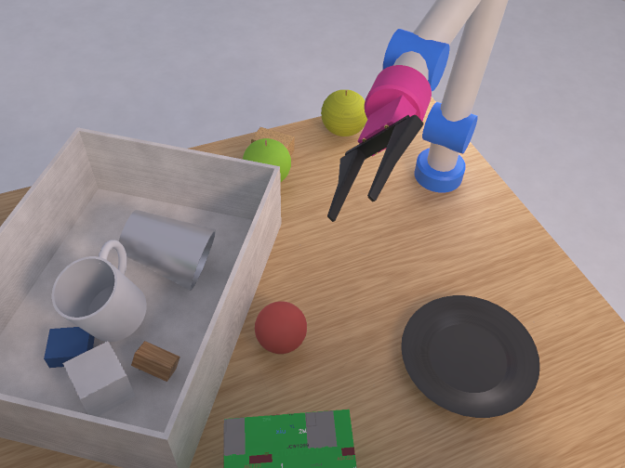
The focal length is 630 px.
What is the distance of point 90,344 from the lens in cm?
80.2

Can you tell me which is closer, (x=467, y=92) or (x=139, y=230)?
(x=139, y=230)

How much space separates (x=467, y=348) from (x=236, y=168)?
0.400 metres

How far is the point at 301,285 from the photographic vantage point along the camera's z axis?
88.6cm

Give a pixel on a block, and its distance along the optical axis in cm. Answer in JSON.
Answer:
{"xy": [66, 344], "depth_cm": 78.8}

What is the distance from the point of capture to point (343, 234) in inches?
37.40

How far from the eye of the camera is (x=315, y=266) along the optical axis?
2.984 ft

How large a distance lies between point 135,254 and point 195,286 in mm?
98

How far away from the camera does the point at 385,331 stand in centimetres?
83.9

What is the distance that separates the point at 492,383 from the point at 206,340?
14.38 inches

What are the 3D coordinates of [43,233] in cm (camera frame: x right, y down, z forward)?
(-36.6, -0.1, 87.1)

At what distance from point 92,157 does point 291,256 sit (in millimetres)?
330

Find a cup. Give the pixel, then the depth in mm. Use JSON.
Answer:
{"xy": [167, 246], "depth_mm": 813}

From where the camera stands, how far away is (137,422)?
2.457ft

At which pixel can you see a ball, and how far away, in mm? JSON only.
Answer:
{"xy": [280, 327], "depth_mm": 769}

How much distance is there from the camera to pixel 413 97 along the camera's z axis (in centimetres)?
69.5

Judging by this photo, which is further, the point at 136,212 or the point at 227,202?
the point at 227,202

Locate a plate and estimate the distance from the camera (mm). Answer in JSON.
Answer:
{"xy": [471, 357], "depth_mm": 812}

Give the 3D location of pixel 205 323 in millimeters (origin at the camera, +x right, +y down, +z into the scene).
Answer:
(-142, 119, 839)

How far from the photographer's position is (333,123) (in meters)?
1.053
